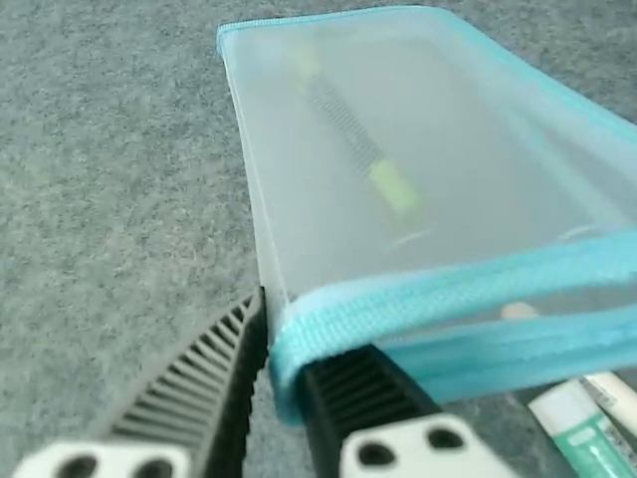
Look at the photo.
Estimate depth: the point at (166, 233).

21 centimetres

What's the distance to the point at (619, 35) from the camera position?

22 centimetres

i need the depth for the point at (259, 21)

26 centimetres

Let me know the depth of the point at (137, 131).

23 centimetres

